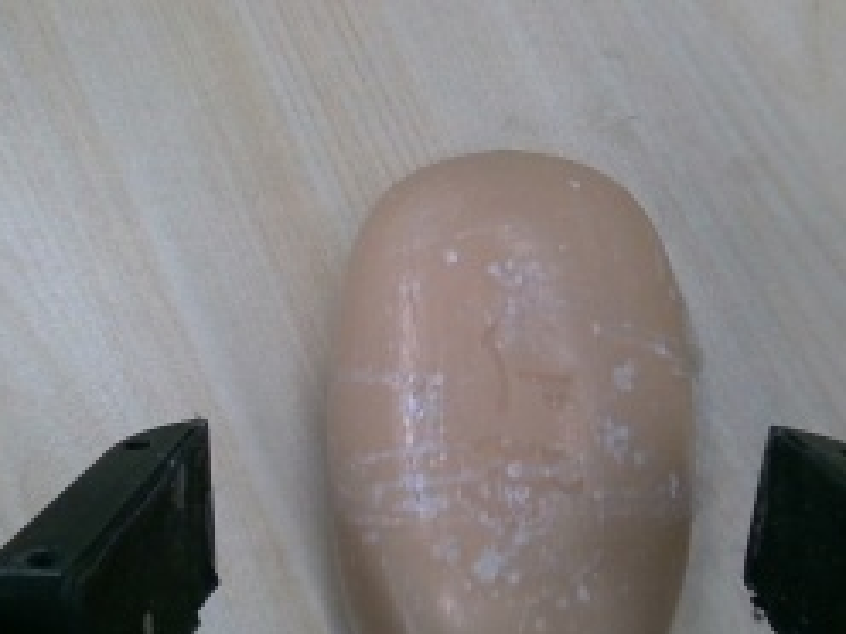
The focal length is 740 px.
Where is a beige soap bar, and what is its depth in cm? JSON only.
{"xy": [513, 383], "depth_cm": 11.4}
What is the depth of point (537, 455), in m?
0.113
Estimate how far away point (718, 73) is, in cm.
14.2
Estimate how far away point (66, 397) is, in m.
0.139
